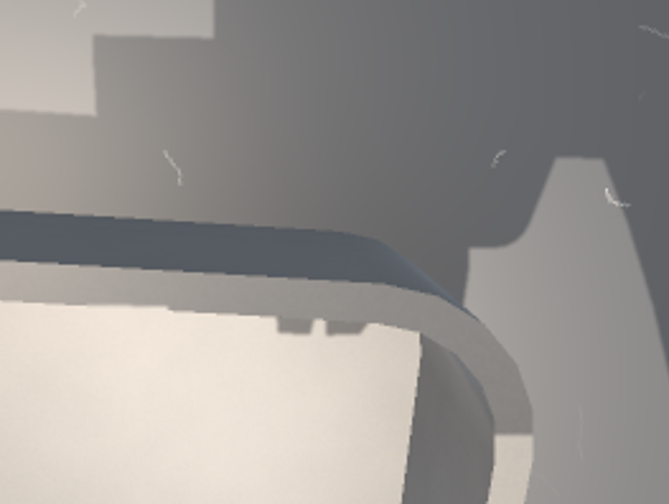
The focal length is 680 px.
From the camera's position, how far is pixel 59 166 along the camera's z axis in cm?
13.7

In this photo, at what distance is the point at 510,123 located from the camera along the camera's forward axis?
0.145 metres

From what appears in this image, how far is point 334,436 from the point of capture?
149mm

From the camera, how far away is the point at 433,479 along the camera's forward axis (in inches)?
5.07

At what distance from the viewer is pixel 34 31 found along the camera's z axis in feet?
0.437

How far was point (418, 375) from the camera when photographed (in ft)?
0.487

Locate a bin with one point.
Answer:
[16, 502]
